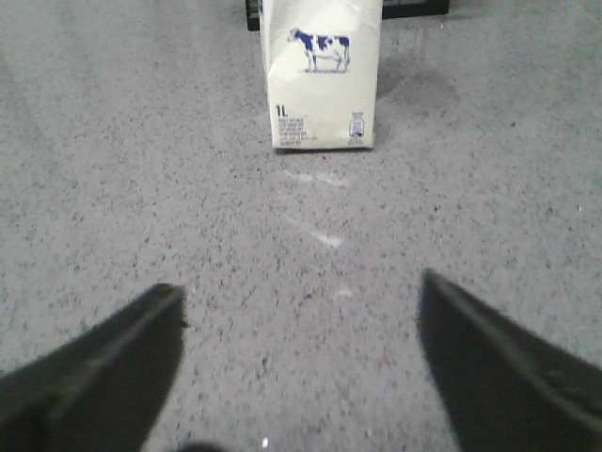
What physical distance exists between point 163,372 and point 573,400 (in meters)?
0.075

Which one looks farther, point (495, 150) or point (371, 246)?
point (495, 150)

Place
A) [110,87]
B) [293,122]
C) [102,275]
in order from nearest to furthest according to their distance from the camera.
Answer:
[102,275], [293,122], [110,87]

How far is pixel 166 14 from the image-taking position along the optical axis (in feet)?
1.848

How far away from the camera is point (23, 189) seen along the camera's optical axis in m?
0.326

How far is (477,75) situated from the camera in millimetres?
414

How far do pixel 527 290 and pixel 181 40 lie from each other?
42.4 centimetres

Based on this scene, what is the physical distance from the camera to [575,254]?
10.10 inches

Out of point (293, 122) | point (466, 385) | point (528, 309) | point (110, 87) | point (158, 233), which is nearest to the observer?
point (466, 385)

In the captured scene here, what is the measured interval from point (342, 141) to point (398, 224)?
0.264 ft

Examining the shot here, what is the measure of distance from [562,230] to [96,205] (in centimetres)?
29.2

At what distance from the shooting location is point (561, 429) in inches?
2.57

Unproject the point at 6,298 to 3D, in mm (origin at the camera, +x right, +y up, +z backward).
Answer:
(-162, -51, -255)

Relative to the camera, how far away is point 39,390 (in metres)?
0.067

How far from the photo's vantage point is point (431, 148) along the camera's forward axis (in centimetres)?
33.7

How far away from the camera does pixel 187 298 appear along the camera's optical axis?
24.9cm

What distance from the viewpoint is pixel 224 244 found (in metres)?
0.277

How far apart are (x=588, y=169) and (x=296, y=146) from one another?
0.644 ft

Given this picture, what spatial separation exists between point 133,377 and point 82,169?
0.955ft

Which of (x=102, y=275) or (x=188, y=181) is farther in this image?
(x=188, y=181)

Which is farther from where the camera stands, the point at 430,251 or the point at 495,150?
the point at 495,150

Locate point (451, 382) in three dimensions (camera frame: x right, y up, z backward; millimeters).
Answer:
(31, -37, -97)

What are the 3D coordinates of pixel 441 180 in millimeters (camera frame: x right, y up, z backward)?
(94, 17, -310)
